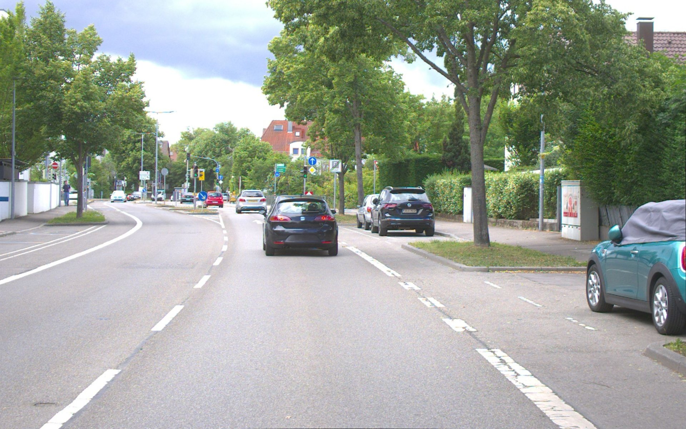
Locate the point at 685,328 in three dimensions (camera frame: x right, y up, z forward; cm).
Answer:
(357, -122, 1268)

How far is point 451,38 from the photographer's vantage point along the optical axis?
1148 inches

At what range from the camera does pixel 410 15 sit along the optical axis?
97.0 feet

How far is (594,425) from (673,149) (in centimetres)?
1953

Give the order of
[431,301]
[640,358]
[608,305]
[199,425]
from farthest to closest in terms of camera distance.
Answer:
[431,301], [608,305], [640,358], [199,425]

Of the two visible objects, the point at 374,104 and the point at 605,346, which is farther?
the point at 374,104

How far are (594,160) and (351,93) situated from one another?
2020cm

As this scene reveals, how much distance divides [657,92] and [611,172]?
534 centimetres

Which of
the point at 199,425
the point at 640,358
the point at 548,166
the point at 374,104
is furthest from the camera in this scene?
the point at 374,104

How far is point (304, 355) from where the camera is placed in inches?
452

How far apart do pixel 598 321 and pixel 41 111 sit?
4297cm

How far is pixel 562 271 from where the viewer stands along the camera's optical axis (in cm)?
2287

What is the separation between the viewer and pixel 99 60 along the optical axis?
178 feet

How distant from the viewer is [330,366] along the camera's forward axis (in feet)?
35.1

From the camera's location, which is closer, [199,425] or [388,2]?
[199,425]

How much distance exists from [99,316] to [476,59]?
17759 millimetres

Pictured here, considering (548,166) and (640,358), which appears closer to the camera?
(640,358)

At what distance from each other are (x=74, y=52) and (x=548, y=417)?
4860 cm

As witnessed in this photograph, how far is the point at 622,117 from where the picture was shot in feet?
91.6

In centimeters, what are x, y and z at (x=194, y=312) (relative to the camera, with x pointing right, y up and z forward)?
(-188, -130, 1574)

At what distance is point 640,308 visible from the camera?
14.1 metres

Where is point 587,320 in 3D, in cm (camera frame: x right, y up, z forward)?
(292, -130, 1449)

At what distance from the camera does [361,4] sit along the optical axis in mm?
25759
